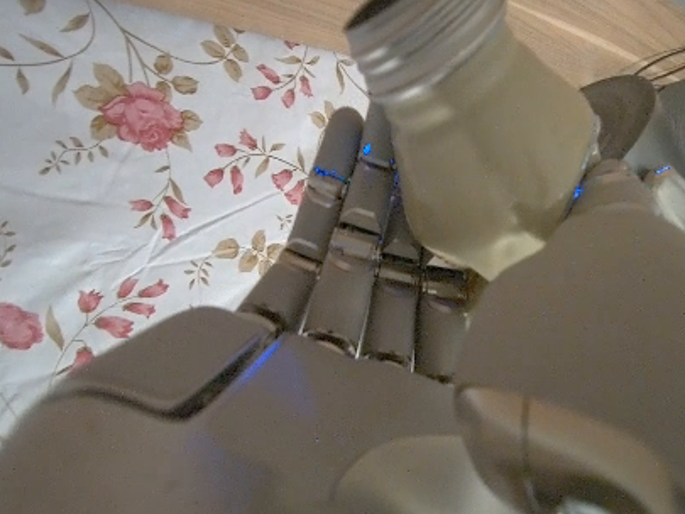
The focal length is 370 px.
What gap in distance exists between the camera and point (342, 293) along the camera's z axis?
3.96 inches

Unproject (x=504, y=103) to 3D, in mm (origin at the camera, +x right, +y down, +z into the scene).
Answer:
(35, -30, 76)

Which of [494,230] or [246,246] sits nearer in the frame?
[494,230]

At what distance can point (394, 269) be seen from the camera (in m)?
0.112

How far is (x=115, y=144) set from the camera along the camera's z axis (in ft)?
1.184

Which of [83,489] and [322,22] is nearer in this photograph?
[83,489]

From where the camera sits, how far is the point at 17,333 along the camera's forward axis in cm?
32.7

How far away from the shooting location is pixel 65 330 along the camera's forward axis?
340 millimetres

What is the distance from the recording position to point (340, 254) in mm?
106

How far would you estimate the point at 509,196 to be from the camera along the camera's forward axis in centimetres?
8.4

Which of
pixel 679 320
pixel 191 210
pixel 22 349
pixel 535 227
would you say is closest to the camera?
pixel 679 320

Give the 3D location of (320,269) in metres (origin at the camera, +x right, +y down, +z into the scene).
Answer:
(-0.005, 0.003, 0.105)

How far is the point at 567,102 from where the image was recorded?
8.1cm

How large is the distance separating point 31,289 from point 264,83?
0.272m

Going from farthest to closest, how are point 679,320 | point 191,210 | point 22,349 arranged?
point 191,210, point 22,349, point 679,320

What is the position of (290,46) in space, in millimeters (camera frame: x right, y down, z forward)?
(-55, -219, 445)

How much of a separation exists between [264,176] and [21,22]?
0.205 m

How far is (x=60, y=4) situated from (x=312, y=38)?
211mm

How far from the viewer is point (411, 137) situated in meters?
0.086

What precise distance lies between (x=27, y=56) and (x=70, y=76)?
0.026 metres

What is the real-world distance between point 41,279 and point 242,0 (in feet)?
0.898

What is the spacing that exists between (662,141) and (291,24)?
34.9 cm

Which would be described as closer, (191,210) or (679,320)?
(679,320)
